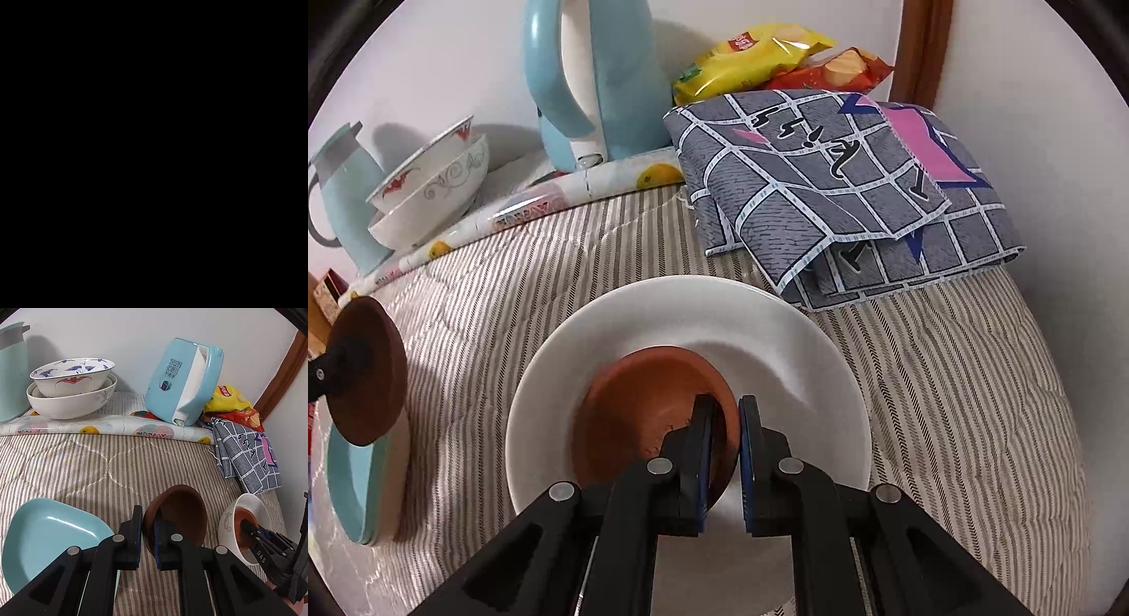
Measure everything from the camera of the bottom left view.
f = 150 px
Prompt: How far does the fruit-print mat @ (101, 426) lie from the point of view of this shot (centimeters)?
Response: Approximately 24.5 cm

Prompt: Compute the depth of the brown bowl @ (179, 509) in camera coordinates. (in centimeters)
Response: Approximately 13.6 cm

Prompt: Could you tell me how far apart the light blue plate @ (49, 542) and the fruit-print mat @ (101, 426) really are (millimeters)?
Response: Approximately 205 mm

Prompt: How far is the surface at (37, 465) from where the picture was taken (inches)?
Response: Approximately 7.3 in

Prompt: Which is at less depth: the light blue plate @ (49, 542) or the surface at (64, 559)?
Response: The surface at (64, 559)

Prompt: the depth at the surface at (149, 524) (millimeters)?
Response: Approximately 98 mm

